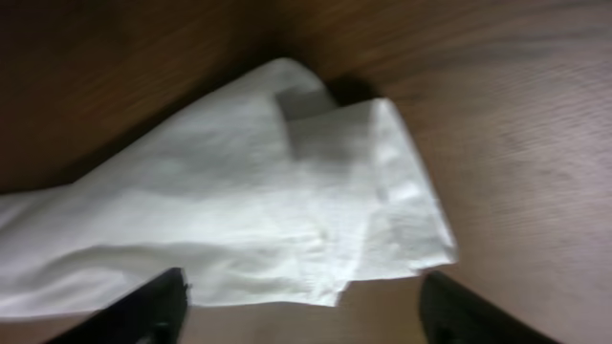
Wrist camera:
**Question:** how far till the fingertips are even with the white fabric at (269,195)
Answer in a sentence.
**Answer:** The remaining forward travel before the fingers are even with the white fabric is 6.7 cm.

**Question:** How much left-right adjustment before the fingers are lined up with the white fabric? Answer in a sentence.
**Answer:** With respect to the gripper tips, the lateral displacement of the white fabric is 1.8 cm left.

